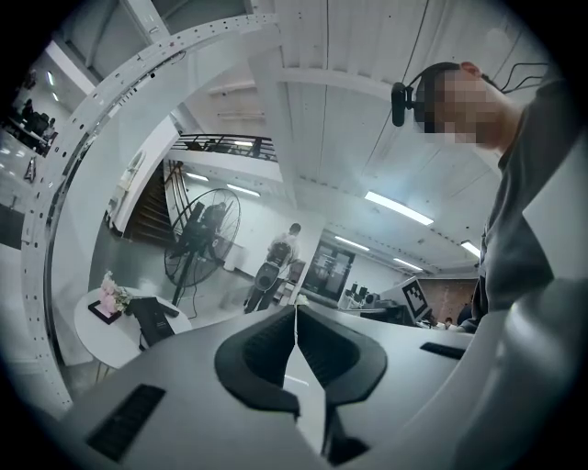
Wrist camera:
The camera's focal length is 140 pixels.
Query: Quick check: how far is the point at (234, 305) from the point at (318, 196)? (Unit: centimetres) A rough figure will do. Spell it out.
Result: three hundred nine centimetres
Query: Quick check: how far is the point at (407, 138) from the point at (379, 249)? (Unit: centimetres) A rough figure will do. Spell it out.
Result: three hundred eighty-six centimetres
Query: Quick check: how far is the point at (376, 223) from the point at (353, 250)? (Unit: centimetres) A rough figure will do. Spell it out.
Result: two hundred fifteen centimetres
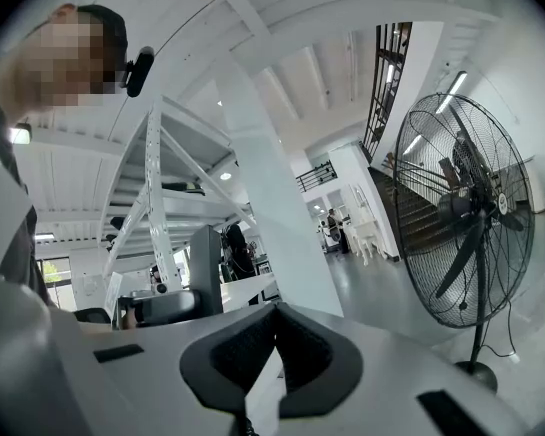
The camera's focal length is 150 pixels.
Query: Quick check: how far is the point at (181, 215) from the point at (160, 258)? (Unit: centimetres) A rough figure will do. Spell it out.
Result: thirty-nine centimetres
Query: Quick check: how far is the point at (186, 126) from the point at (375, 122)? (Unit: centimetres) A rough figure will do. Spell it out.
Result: five hundred sixty-nine centimetres
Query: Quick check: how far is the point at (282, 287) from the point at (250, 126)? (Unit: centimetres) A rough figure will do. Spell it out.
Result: eighty-seven centimetres
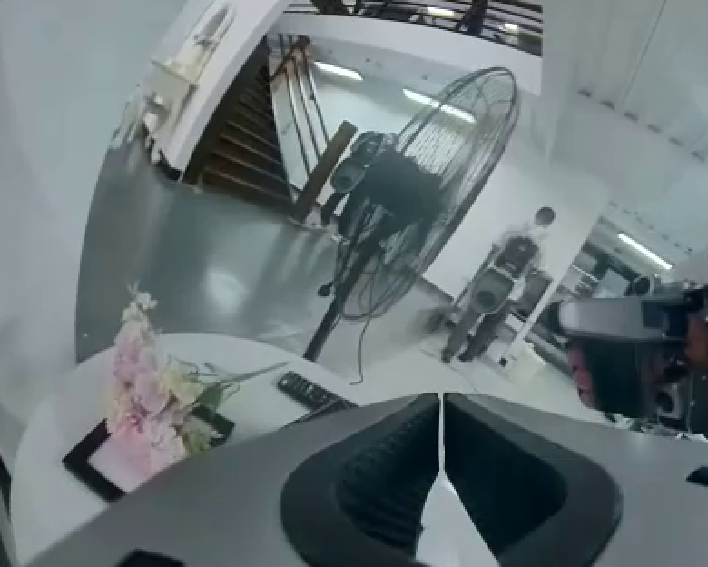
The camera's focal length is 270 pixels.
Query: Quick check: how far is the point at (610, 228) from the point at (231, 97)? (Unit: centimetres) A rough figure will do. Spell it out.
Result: four hundred ninety-three centimetres
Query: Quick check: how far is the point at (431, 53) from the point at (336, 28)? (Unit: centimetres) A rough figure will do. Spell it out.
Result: one hundred eighty-five centimetres
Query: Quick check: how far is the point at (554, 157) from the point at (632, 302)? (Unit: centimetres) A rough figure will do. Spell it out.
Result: three hundred seventy-eight centimetres
